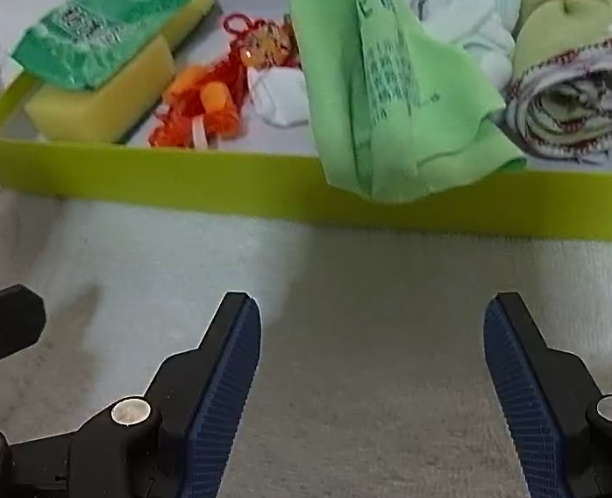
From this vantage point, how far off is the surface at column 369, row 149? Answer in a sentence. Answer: The surface at column 369, row 149 sits 13.8 cm from the camera.
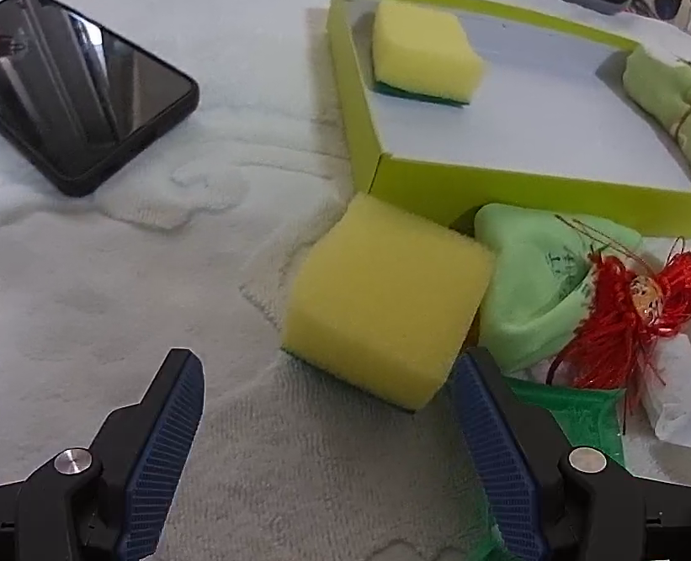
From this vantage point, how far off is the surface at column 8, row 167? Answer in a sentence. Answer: The surface at column 8, row 167 sits 17.9 cm from the camera.
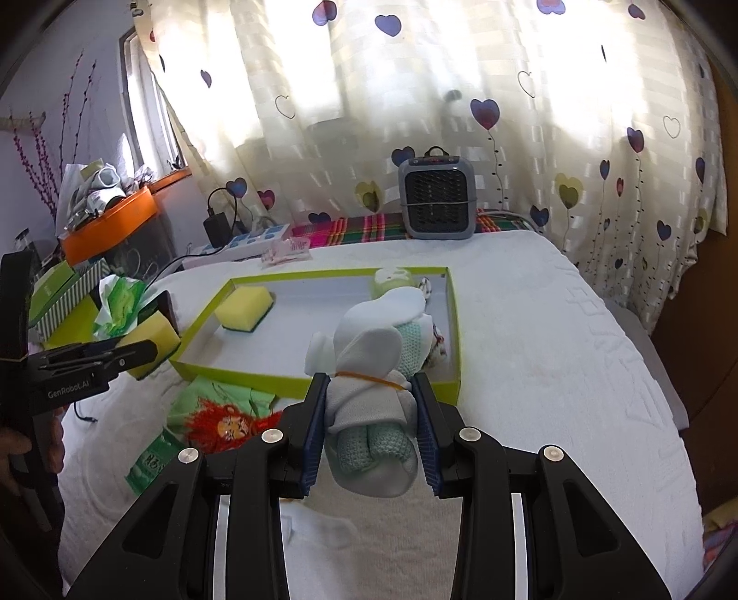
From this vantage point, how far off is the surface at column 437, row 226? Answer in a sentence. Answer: The surface at column 437, row 226 sits 41.6 cm from the camera.
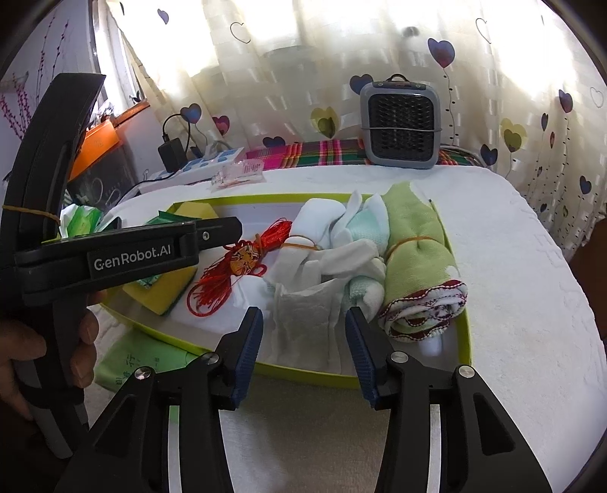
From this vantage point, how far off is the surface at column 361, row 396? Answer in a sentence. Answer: The surface at column 361, row 396 sits 11.3 cm from the camera.
